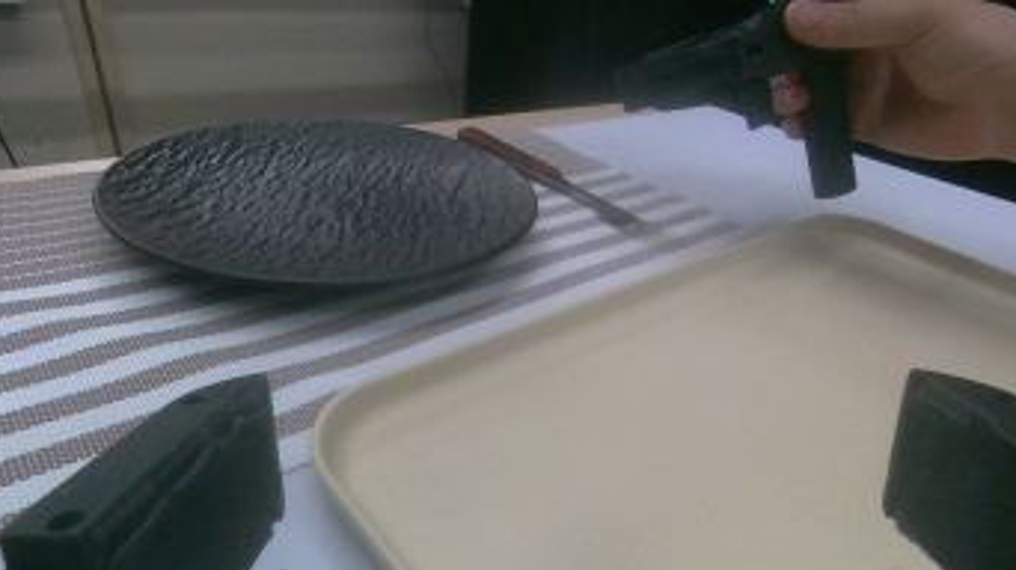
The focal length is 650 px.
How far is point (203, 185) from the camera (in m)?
0.333
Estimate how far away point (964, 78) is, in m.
0.301
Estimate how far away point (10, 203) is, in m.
0.316
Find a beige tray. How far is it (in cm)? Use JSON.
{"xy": [720, 446], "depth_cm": 22.7}
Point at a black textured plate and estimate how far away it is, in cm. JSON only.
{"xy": [310, 200], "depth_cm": 34.3}
